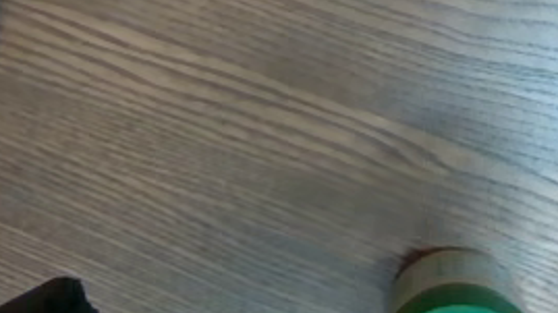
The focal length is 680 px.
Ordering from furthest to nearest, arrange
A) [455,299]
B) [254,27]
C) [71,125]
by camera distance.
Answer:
[71,125] → [254,27] → [455,299]

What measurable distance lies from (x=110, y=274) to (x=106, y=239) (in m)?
0.02

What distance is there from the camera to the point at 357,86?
32.6cm

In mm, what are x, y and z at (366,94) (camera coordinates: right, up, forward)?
(43, 30, 326)

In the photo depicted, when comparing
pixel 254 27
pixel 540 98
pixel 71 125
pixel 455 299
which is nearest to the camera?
pixel 455 299

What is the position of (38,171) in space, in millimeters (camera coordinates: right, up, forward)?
(-116, -6, 369)

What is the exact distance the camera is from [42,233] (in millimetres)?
371

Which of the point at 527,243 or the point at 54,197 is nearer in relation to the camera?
the point at 527,243

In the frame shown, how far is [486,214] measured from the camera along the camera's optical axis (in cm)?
31.8

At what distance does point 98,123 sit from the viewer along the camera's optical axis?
35.8 centimetres

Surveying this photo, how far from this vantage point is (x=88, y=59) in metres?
0.36

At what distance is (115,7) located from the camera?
0.35 m

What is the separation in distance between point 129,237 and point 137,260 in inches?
0.47

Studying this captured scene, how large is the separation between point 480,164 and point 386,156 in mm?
45

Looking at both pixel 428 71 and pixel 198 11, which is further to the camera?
pixel 198 11

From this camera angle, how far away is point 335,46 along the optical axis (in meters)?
0.33

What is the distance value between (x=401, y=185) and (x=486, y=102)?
5.8 centimetres

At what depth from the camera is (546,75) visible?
30.5 cm

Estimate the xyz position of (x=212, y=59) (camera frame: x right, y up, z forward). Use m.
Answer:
(-0.031, 0.048, 0.342)

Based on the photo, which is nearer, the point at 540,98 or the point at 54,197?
the point at 540,98

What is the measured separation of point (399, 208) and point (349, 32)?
89mm

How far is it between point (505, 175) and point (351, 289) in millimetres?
93

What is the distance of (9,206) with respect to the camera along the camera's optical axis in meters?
0.37
